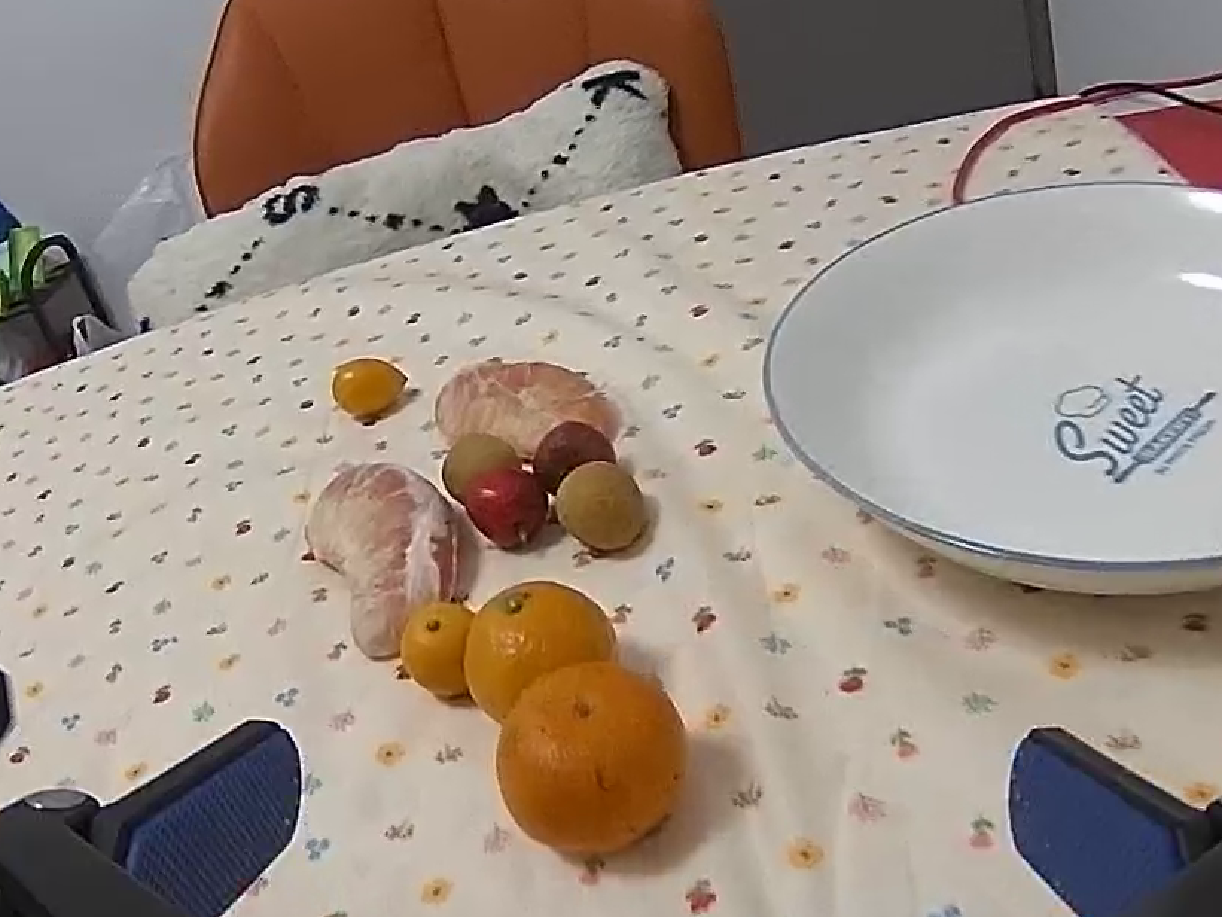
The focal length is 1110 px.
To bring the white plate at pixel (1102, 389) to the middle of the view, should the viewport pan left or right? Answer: Right
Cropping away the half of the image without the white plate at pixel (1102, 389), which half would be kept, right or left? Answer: Right
